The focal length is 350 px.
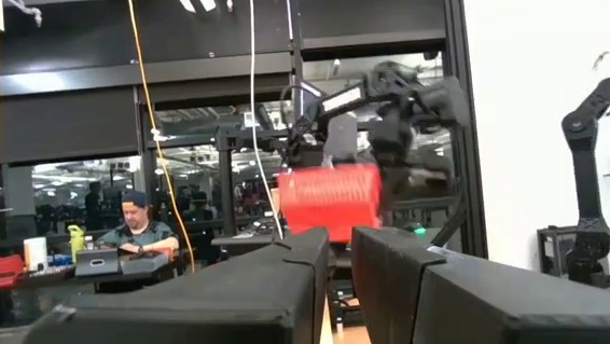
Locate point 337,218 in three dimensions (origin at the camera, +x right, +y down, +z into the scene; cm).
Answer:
(4.9, 6.9, 51.6)

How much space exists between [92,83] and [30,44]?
570 millimetres

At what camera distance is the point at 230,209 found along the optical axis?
1.28 metres

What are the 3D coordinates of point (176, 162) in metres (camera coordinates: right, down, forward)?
(-1.066, -0.079, 2.895)

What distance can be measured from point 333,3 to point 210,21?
942mm

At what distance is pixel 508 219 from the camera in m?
2.08

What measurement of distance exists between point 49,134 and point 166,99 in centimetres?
95.9

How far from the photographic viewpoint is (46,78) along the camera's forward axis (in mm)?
2706

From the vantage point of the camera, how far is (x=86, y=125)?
273.1 centimetres

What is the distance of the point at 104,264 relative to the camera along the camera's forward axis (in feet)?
7.41

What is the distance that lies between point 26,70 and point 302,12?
217.5 centimetres

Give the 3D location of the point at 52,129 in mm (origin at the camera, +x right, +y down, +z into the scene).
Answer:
(-1973, -327, 2723)

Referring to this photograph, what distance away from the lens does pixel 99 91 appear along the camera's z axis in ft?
8.99

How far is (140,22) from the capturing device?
8.879ft

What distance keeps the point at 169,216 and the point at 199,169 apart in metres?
0.44

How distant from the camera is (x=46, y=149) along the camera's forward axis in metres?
2.72

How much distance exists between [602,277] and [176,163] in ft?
9.08

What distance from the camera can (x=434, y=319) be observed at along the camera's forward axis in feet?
0.20
